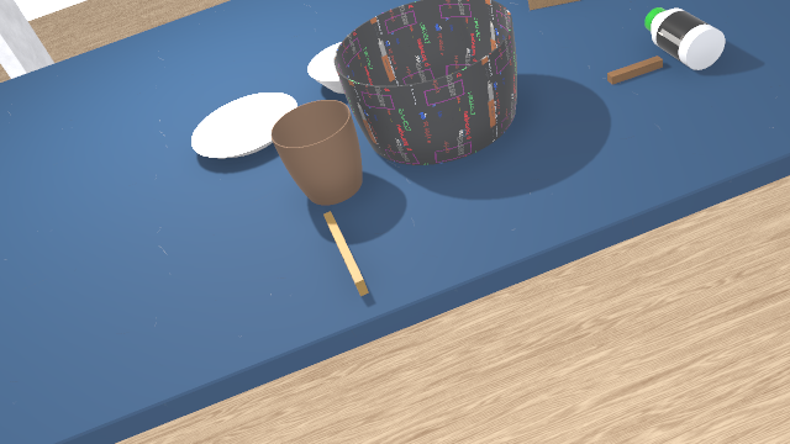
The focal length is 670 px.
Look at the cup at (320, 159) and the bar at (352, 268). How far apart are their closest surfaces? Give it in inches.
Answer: 1.2
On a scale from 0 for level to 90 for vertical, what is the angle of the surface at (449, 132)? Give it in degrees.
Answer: 83
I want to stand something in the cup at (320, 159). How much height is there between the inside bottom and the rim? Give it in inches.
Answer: 3.5
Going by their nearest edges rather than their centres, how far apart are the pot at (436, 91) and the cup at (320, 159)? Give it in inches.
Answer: 0.6
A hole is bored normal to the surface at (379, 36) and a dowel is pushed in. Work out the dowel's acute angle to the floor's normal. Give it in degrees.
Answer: 89
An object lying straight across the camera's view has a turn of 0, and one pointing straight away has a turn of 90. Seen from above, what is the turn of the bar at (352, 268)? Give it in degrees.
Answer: 70
